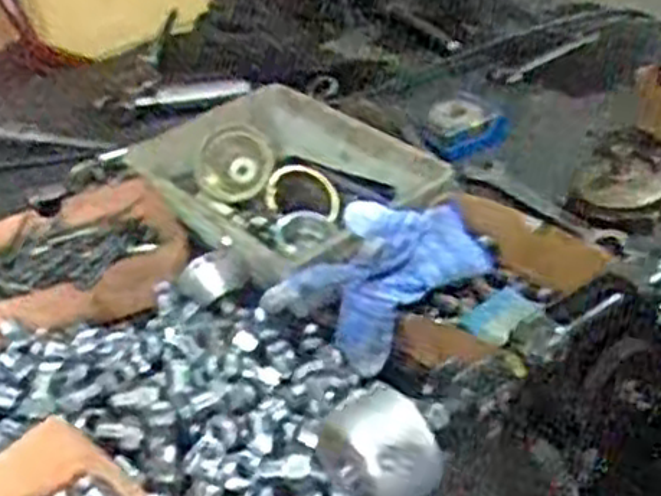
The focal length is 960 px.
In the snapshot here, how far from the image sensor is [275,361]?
67.0 cm

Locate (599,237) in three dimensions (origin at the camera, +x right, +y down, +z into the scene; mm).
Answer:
(214, -9, 762)

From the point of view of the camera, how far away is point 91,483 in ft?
1.723

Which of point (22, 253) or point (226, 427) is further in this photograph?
point (22, 253)

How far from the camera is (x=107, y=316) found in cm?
72.3

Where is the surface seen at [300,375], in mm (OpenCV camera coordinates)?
(-21, 86, 655)

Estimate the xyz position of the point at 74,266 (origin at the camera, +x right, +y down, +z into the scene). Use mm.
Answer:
(-208, 14, 778)

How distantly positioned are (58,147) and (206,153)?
0.195 meters

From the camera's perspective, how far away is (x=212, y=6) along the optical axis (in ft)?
4.191

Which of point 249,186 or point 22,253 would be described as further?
point 249,186

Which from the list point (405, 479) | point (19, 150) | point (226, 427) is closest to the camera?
point (405, 479)

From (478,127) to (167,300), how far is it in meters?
0.367

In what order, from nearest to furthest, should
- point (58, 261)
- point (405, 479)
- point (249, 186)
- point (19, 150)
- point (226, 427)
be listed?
point (405, 479) → point (226, 427) → point (58, 261) → point (249, 186) → point (19, 150)

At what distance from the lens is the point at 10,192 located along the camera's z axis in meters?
0.934

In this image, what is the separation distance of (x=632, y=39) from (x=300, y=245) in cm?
50.0

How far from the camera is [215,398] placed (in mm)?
592

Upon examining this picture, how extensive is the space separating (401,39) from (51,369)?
63.8 centimetres

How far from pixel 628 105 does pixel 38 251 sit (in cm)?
53.7

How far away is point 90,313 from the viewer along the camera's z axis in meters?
0.718

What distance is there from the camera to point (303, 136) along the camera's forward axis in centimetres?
89.8

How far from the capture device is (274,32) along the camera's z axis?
1252 mm

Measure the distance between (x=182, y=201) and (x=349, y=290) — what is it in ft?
0.702

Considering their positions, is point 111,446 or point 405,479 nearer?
point 405,479
